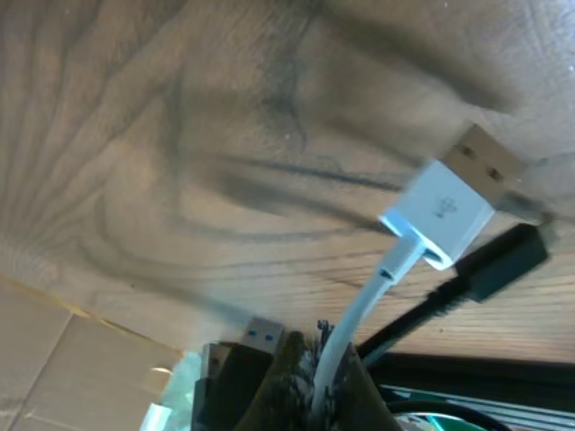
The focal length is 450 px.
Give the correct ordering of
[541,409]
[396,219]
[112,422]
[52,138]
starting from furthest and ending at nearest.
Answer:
1. [112,422]
2. [541,409]
3. [52,138]
4. [396,219]

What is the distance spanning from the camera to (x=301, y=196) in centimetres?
14.1

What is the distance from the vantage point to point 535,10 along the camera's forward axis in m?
0.064

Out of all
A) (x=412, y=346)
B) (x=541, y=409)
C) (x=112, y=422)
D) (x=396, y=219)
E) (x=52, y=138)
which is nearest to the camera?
(x=396, y=219)

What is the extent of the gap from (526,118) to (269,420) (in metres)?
0.071

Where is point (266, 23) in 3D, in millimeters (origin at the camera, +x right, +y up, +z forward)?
(-4, 37, 85)

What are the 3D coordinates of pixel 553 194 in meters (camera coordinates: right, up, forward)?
(0.061, 0.005, 0.098)

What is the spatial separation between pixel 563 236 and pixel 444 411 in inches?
6.58

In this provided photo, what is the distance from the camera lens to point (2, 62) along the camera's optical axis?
132 millimetres

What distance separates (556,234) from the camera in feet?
0.363

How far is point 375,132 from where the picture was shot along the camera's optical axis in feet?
0.332

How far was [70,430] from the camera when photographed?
763 millimetres

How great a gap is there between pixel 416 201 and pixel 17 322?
0.838m

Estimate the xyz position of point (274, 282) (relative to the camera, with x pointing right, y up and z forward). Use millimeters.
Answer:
(-7, -35, 233)

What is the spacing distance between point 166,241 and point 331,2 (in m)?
0.184

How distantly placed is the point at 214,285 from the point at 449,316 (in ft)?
0.496

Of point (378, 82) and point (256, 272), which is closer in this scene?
point (378, 82)

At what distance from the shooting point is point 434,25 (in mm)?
72

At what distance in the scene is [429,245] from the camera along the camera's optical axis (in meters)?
0.084

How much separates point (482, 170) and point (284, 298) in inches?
7.26

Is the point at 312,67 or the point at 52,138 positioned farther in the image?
the point at 52,138

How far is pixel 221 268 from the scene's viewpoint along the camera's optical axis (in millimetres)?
248

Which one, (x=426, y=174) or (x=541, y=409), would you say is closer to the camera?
(x=426, y=174)
